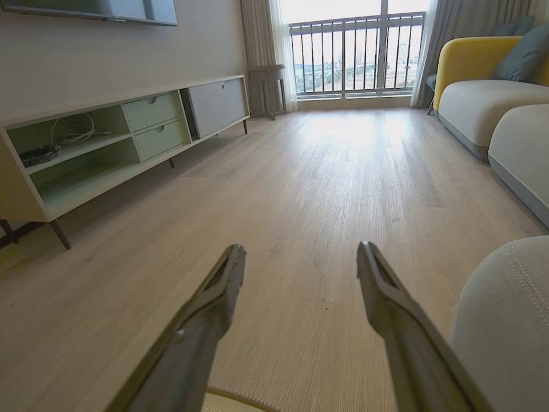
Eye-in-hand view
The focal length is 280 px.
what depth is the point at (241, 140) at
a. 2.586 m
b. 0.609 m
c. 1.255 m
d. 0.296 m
a
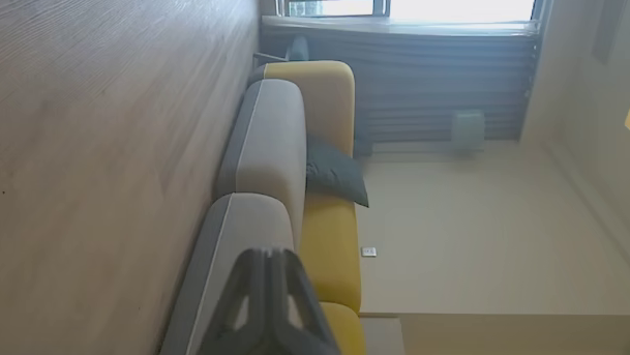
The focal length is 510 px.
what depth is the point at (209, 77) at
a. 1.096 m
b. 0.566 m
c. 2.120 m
c
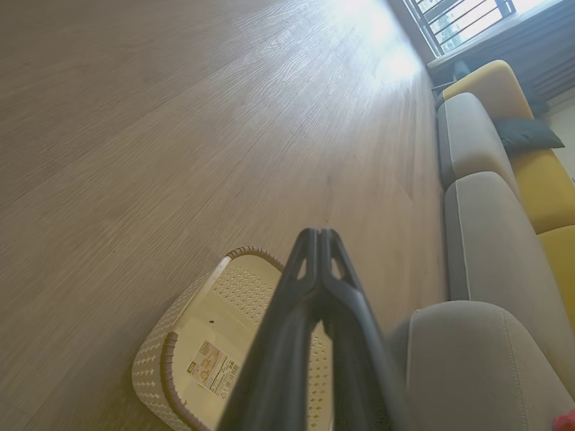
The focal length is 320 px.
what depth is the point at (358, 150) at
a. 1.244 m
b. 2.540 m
a
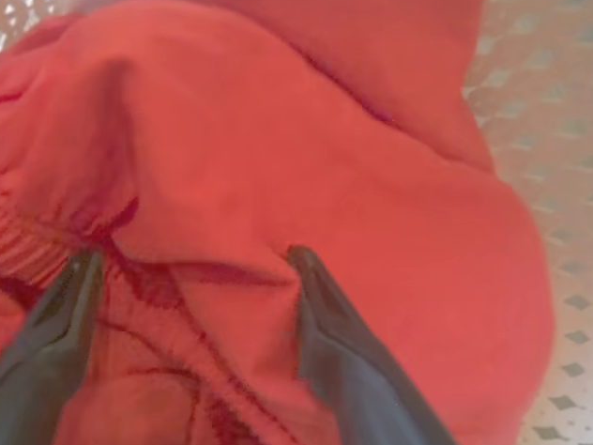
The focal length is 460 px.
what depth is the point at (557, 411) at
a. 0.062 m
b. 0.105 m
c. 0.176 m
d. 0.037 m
c
